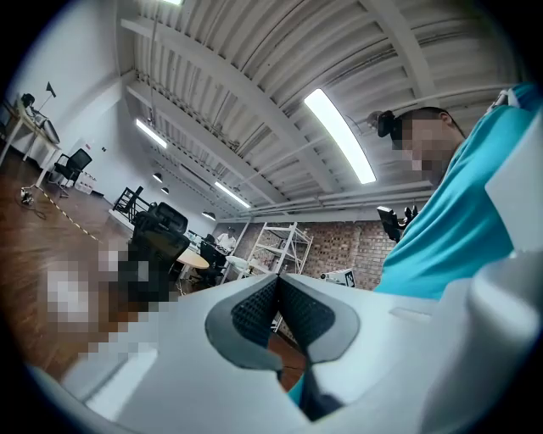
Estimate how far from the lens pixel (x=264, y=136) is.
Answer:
236.8 centimetres.
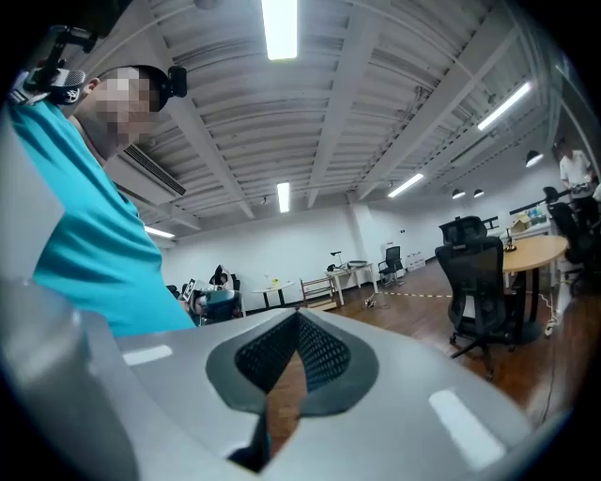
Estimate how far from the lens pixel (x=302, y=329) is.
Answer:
9.6 centimetres.
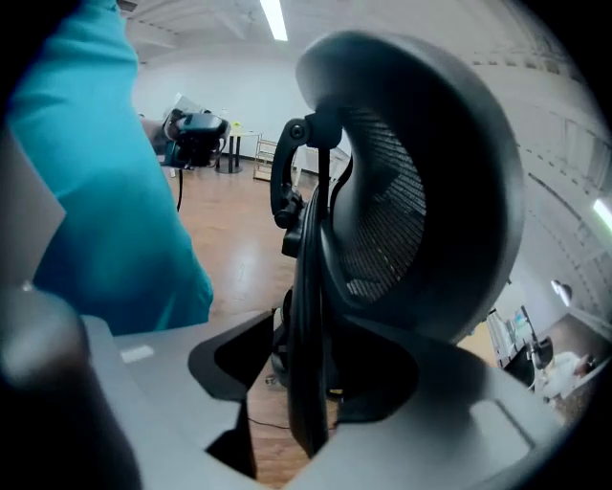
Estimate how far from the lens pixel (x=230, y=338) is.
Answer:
6.2 centimetres.
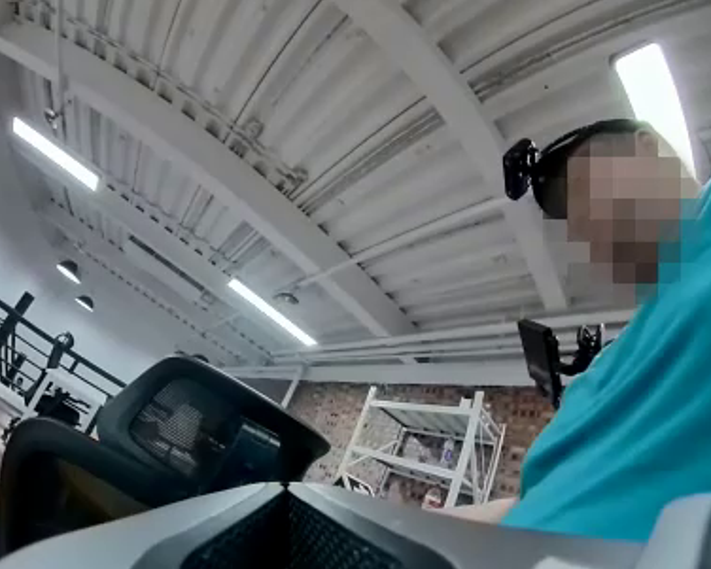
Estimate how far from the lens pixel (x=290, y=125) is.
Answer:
238.8 centimetres.
